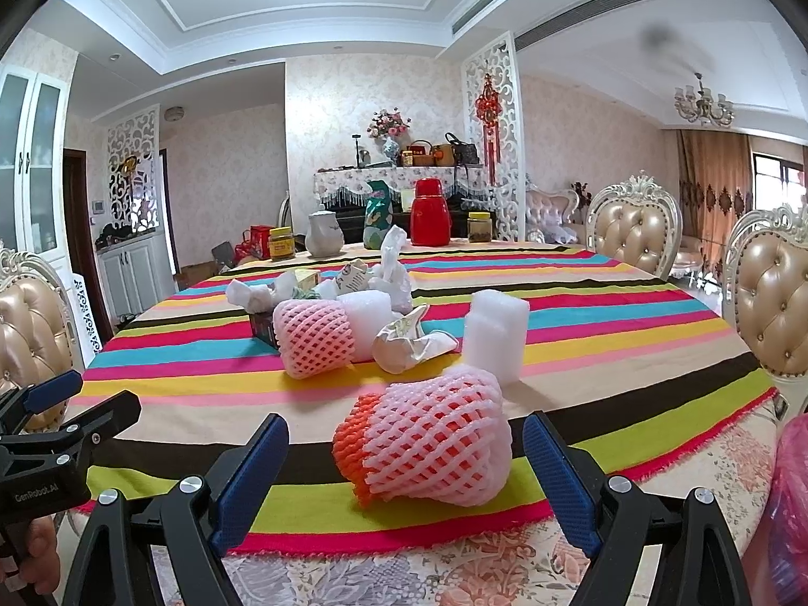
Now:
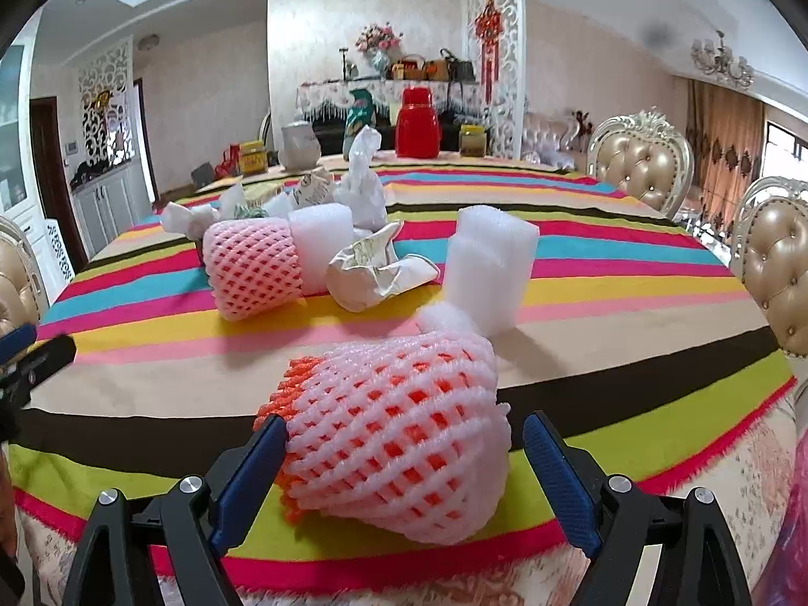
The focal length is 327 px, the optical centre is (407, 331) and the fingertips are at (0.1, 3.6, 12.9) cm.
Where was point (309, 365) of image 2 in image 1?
[374, 398]
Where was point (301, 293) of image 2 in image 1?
[352, 359]
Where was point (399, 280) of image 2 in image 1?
[429, 349]
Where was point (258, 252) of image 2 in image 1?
[322, 325]
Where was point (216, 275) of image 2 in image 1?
[290, 341]
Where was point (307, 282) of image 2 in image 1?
[357, 350]
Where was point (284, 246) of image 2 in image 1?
[341, 322]
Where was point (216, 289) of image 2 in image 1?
[289, 351]
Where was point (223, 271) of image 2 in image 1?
[295, 338]
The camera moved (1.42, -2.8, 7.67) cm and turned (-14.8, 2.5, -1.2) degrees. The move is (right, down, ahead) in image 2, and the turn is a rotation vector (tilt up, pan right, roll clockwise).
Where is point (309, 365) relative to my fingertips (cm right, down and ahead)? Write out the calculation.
Match in image 1: (374, 398)
Lens distortion: small
Corrected for the turn = (374, 398) rotated by (14.8, -2.5, 1.2) degrees = (360, 312)
Disparity in y = 312 - 365 = -53 px
Pixels from centre = 312 - 331 = -19 px
Depth = (focal length * move down - pixels from centre * move ahead) / disparity = (327 * (-2.8) - (-19) * 7.67) / (-53) = (-915.6 - (-145.73)) / (-53) = -769.87 / (-53) = 14.5 cm
Right of the camera: about -4.5 cm
Down from the camera: about 1.6 cm
Offset = (right, down, depth) - fingertips = (-4.5, 1.6, 14.5) - (0.1, 3.6, 12.9) = (-4.6, -2.0, 1.6) cm
Is that point where the fingertips would close? no
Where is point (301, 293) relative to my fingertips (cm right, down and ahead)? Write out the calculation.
Match in image 1: (352, 359)
Lens distortion: too large to triangulate
Depth by eye: about 25.7 cm
Right of the camera: about -8.7 cm
Down from the camera: about -3.1 cm
Offset = (right, down, depth) - fingertips = (-8.7, -3.1, 25.7) - (0.1, 3.6, 12.9) = (-8.8, -6.7, 12.8) cm
Is that point where the fingertips would close? no
